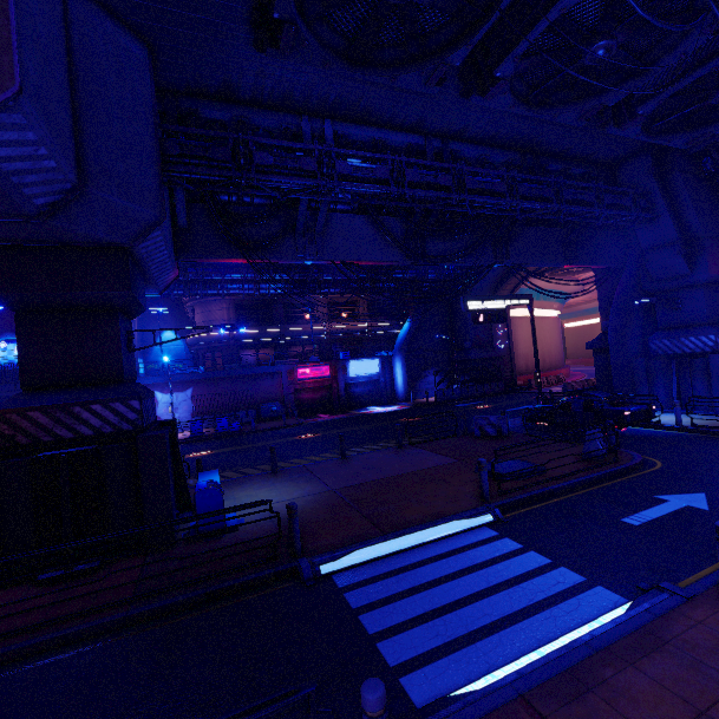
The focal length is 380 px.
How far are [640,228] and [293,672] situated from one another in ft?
76.3

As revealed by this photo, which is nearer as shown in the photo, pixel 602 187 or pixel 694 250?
pixel 602 187

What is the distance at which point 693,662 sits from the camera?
4.36m

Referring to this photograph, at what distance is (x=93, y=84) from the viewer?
8435mm

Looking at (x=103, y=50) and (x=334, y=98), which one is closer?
(x=103, y=50)

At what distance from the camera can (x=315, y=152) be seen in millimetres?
11602

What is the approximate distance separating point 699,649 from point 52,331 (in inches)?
523

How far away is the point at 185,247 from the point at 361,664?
1329 centimetres

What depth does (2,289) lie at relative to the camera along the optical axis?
28.3 ft

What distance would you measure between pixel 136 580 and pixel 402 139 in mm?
15701

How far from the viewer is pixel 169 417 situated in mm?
31146

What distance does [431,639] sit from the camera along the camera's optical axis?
5.43m

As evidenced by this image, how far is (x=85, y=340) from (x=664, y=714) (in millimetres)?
12242

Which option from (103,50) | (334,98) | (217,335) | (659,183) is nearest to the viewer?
(103,50)

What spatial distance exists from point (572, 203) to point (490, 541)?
1503 cm

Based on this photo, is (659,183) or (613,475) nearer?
(613,475)

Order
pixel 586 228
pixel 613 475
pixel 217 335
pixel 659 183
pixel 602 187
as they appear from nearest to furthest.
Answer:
pixel 613 475 → pixel 602 187 → pixel 659 183 → pixel 586 228 → pixel 217 335

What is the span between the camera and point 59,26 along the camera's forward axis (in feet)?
24.8

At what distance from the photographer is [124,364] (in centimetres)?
1003

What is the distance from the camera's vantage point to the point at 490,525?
28.9 ft

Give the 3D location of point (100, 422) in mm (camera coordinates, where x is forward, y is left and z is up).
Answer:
(9195, 6260, -1520)

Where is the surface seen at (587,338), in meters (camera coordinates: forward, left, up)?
(71.17, -43.13, 3.98)

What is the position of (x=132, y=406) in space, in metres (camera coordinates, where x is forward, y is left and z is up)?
(9.46, 5.65, -1.18)
